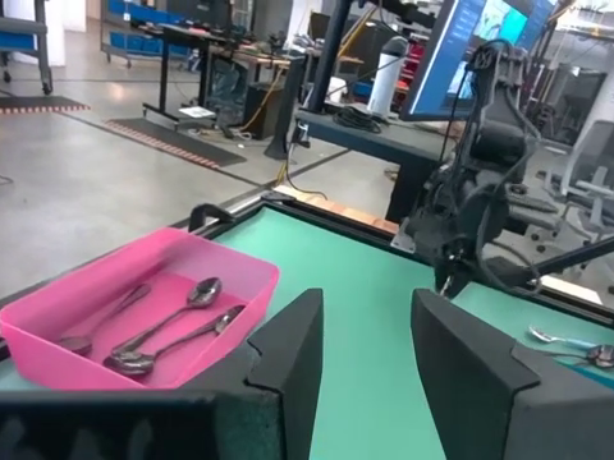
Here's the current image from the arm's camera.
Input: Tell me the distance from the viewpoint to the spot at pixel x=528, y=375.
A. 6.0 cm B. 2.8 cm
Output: A
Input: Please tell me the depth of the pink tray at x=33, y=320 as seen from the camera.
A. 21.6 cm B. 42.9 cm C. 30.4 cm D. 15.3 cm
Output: B
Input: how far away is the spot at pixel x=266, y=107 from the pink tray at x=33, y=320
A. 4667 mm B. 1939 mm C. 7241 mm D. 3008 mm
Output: A
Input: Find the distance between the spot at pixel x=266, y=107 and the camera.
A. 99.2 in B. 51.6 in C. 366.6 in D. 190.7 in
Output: D
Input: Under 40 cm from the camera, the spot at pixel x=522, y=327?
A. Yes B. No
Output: B
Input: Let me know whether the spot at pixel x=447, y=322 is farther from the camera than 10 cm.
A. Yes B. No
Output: B
